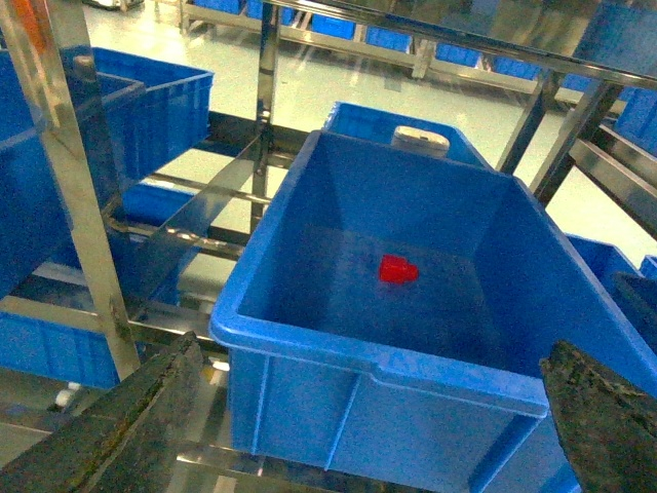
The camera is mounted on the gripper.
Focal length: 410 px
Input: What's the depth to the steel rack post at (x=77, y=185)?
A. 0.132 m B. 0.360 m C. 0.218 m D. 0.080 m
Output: B
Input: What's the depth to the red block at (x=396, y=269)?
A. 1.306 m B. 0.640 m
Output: B
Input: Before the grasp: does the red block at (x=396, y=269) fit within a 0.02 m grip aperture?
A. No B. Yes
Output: A
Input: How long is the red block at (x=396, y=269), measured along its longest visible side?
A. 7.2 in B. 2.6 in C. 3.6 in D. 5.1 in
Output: B
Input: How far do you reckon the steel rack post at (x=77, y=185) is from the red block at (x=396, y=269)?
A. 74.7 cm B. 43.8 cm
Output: B
